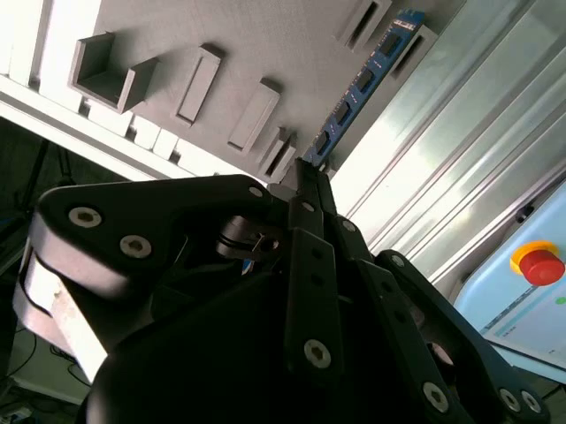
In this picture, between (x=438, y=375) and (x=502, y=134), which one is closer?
(x=438, y=375)

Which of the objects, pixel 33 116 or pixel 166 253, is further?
pixel 33 116

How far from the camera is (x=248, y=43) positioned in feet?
0.794

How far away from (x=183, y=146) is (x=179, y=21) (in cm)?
9.5

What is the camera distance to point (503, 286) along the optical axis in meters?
0.311

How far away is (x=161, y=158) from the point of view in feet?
0.988

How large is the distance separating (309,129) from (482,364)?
0.215m

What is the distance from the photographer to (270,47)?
0.243 m

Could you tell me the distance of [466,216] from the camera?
314 mm

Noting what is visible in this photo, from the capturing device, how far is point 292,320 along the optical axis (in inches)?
2.72

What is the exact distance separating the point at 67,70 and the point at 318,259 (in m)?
0.273

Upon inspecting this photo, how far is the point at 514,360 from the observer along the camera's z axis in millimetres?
370

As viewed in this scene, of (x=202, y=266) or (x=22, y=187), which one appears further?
(x=22, y=187)

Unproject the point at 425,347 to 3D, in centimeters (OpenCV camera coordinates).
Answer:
(3.2, 3.1, 7.8)

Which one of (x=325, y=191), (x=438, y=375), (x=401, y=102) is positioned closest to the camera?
(x=438, y=375)

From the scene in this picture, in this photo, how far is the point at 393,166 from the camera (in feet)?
0.957

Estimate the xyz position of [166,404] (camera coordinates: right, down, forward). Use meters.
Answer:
(-0.017, 0.029, 0.052)

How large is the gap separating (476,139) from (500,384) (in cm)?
24.0

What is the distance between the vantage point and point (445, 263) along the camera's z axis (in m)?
0.343

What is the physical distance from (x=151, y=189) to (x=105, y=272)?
29 millimetres

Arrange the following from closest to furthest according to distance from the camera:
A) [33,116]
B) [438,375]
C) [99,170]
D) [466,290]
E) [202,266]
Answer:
[438,375]
[202,266]
[33,116]
[466,290]
[99,170]

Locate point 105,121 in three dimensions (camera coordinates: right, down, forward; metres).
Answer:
(-0.145, -0.073, 0.287)

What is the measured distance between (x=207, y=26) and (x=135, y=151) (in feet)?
0.402
